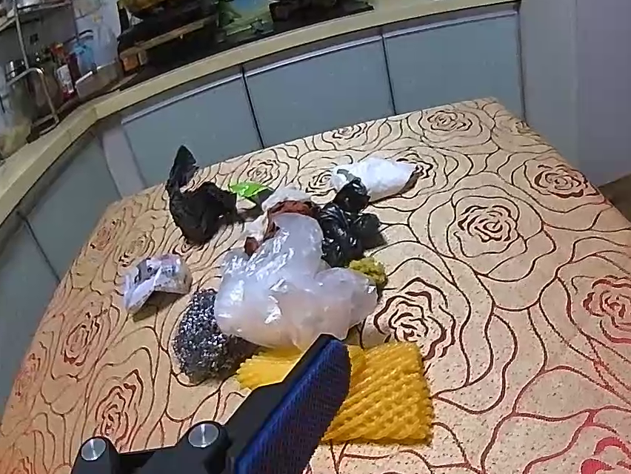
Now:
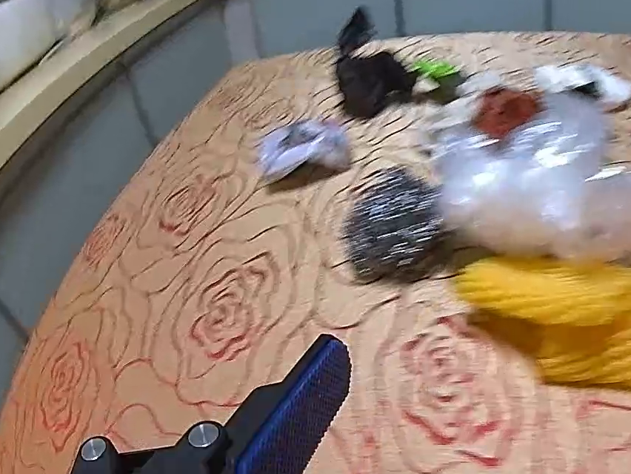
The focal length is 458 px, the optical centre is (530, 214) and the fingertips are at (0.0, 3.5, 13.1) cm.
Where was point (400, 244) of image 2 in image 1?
[206, 351]
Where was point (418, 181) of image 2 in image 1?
[212, 298]
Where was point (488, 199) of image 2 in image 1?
[236, 309]
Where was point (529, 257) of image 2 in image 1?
[284, 347]
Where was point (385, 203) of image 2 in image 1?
[193, 320]
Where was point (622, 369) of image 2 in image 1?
[355, 426]
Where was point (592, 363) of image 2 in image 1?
[333, 424]
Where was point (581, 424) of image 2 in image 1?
[335, 473]
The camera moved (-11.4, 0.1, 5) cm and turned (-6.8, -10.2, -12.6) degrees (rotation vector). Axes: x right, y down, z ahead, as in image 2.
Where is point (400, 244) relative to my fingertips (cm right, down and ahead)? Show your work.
Same point in image 1: (206, 351)
Lens distortion: too large to triangulate
Estimated depth ~ 23.1 cm
Right of the camera ~ -6.8 cm
Down from the camera ~ 1.6 cm
Offset = (right, down, depth) - fingertips = (-6.8, 1.6, 23.1) - (0.0, 3.5, 13.1) = (-6.8, -1.9, 10.0) cm
Would closing now pinch that exact spot? no
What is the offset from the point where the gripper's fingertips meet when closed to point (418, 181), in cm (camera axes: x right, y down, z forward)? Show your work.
Same point in image 1: (212, 298)
Lens distortion: too large to triangulate
Estimated depth ~ 24.9 cm
Right of the camera ~ -6.3 cm
Down from the camera ~ -1.8 cm
Offset = (right, down, depth) - fingertips = (-6.3, -1.8, 24.9) - (0.0, 3.5, 13.1) = (-6.3, -5.3, 11.8) cm
Would closing now pinch that exact spot? no
